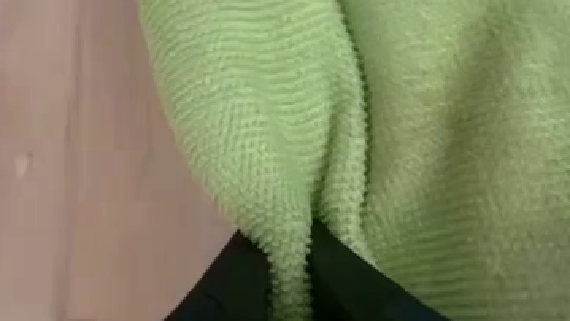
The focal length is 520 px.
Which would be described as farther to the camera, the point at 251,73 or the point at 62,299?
the point at 62,299

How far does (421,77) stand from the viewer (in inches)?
4.44

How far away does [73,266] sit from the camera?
0.141 m

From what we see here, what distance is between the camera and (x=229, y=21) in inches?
4.48

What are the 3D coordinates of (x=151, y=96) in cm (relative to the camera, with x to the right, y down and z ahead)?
(-3.6, -1.7, 13.7)

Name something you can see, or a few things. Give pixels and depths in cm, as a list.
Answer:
- lime towel (315, 196): 10.9 cm

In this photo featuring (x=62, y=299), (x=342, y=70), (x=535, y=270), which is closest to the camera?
(x=535, y=270)

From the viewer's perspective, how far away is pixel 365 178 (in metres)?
0.112

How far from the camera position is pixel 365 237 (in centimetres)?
10.7

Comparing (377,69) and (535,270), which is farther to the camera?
(377,69)

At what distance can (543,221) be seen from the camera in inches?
3.74

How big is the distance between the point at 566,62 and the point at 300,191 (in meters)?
0.055

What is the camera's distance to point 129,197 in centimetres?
13.6

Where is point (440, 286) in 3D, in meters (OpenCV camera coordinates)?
(0.029, 0.024, 0.100)

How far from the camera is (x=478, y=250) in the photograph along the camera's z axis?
97 millimetres

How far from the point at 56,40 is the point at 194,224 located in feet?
0.257

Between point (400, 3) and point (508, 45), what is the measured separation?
0.080ft
